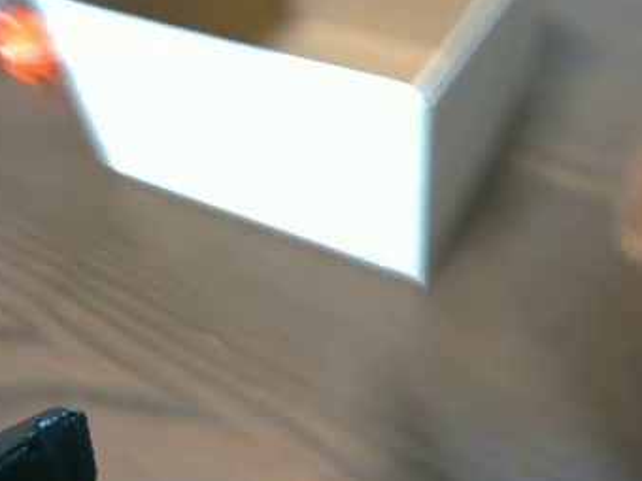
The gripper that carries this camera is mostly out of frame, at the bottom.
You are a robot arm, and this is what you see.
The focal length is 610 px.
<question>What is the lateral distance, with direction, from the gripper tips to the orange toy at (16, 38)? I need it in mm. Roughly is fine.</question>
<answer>229 left</answer>
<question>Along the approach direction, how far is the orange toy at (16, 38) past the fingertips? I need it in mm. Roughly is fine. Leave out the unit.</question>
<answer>329</answer>
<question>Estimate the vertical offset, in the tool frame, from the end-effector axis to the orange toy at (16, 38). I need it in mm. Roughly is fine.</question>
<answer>28 up</answer>
